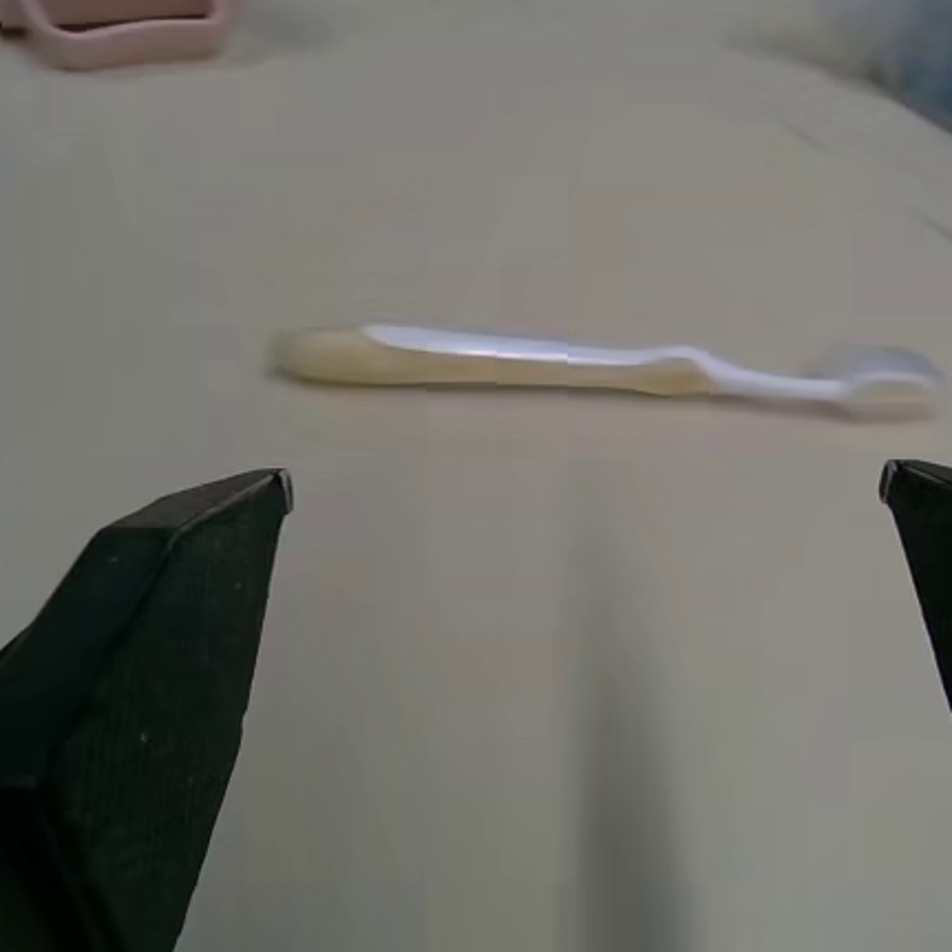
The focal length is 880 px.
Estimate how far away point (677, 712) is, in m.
0.166
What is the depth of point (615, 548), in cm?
19.4
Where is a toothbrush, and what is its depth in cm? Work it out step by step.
Location: (590, 363)
Edge pixels: (273, 351), (941, 386)
Size in the image = sqrt((941 - 273)^2 + (386 - 351)^2) = 669 px
Physical size ≈ 18.7 cm
Depth = focal length * physical size / size in the image = 880 * 18.7 / 669 = 24.6 cm
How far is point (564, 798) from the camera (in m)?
0.151
